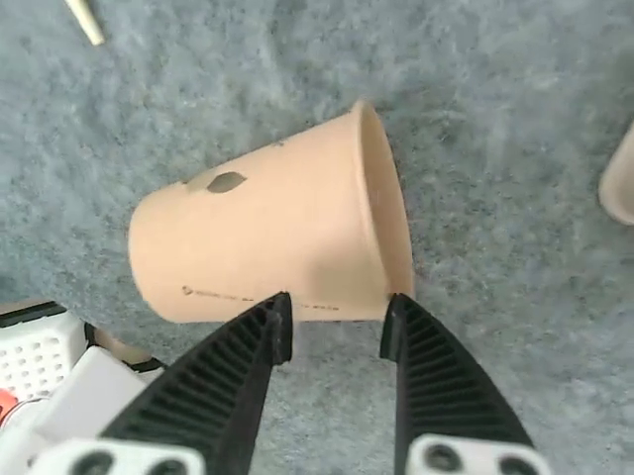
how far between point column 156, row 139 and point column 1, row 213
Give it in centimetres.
roughly 8.5 centimetres

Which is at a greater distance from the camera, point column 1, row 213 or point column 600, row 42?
Point column 1, row 213 is deeper.

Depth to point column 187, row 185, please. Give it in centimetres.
15.4 centimetres, roughly.

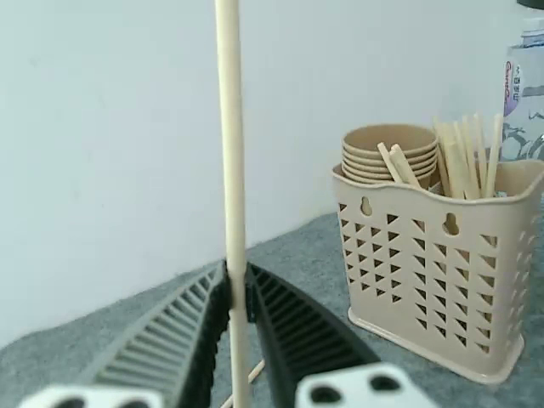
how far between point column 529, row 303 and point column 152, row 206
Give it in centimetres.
roughly 41.4 centimetres

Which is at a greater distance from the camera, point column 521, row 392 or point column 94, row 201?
Point column 94, row 201 is deeper.

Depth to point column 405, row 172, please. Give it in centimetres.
28.6 centimetres, roughly.

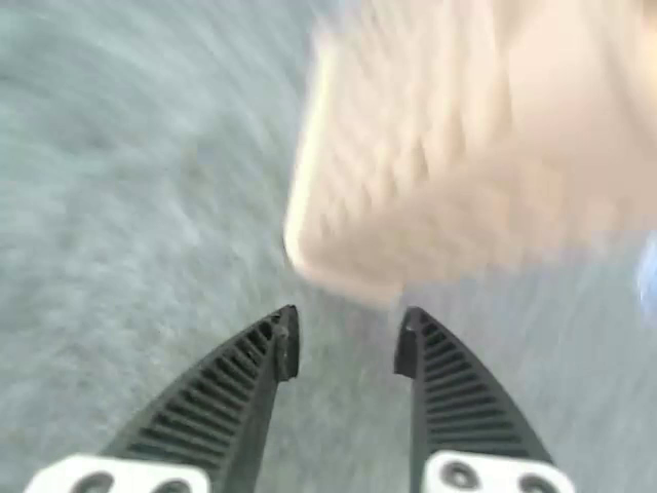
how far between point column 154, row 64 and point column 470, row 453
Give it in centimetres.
roughly 20.0 centimetres

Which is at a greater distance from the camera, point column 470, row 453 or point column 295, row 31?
Point column 295, row 31 is deeper.

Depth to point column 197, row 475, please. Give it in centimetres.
7.4 centimetres, roughly.

